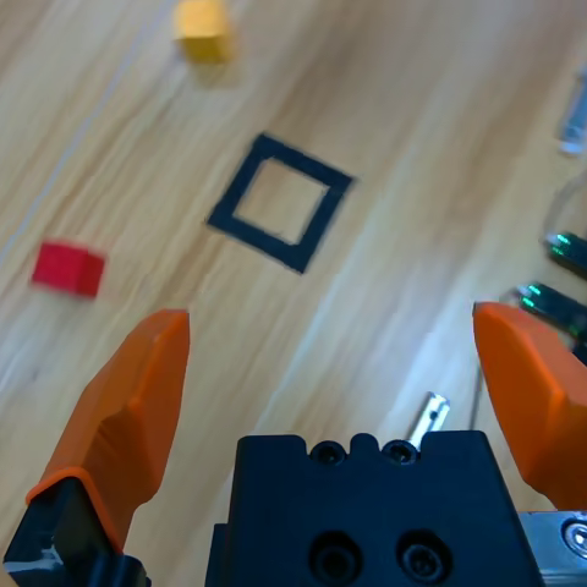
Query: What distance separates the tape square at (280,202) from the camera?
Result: 0.437 m
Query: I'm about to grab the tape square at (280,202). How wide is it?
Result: 0.099 m
